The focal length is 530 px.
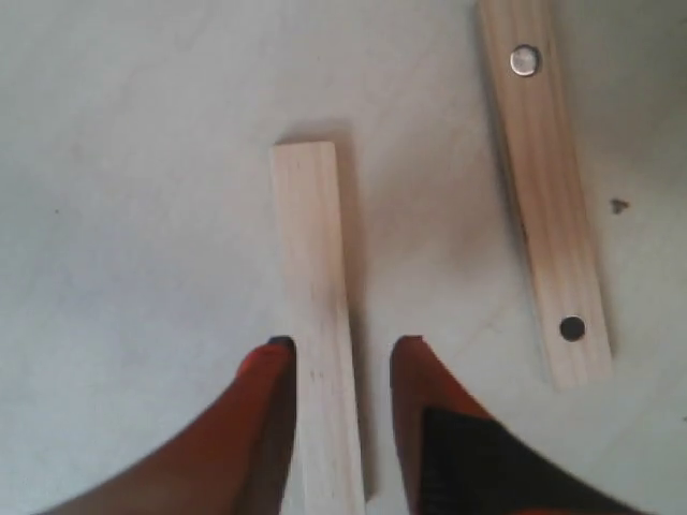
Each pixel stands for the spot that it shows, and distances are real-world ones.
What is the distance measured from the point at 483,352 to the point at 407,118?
7.0 cm

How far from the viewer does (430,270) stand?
0.149m

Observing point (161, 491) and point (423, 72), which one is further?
point (423, 72)

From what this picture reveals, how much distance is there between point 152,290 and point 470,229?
3.54 inches

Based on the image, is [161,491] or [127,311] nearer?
[161,491]

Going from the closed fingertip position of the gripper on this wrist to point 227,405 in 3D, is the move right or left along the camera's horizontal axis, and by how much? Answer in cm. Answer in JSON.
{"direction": "left", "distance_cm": 2.0}

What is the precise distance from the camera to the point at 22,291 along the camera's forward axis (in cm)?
14.5

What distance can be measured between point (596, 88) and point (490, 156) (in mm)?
34

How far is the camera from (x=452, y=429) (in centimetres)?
8.0

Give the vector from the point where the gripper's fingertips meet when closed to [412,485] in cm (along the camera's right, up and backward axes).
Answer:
(1.1, -1.5, 2.1)

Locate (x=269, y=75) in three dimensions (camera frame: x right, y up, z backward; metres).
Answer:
(-0.019, 0.042, -0.141)

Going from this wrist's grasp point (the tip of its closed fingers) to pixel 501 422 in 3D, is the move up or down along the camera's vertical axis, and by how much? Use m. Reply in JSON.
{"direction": "down", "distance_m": 0.023}

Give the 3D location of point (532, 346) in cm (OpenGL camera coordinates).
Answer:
(5.5, -3.2, -15.3)

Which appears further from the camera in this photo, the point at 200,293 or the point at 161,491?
the point at 200,293

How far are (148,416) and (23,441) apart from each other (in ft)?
0.118

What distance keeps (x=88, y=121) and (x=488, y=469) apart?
12.7 cm

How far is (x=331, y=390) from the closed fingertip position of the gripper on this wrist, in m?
0.034

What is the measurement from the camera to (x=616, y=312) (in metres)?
0.152

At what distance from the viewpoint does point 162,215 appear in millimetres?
144

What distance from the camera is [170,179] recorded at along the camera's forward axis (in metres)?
0.143

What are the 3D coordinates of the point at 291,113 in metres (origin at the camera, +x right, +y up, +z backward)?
(-0.013, 0.032, -0.142)

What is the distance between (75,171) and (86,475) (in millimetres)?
87

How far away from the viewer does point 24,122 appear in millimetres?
140

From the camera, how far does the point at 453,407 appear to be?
0.086 m

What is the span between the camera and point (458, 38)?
14.2cm
